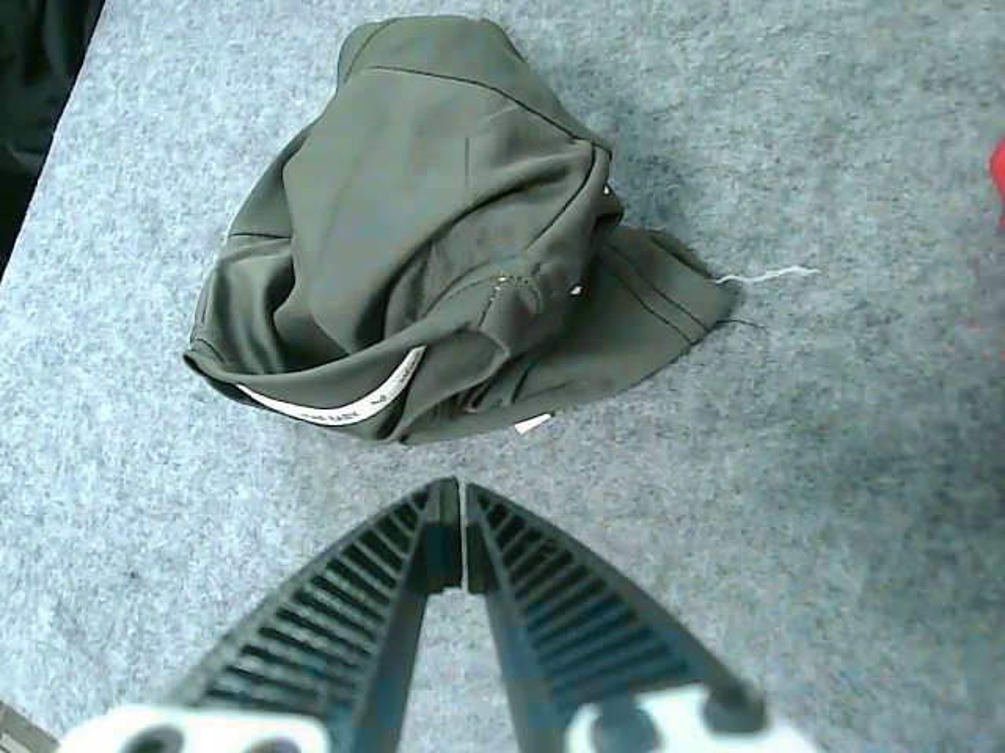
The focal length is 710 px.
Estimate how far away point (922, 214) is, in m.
0.218
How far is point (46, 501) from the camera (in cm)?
33.8
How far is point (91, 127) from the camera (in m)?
0.385
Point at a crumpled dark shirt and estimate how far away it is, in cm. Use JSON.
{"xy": [426, 236], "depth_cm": 19.4}
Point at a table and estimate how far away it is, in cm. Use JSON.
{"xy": [848, 472], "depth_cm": 21.2}
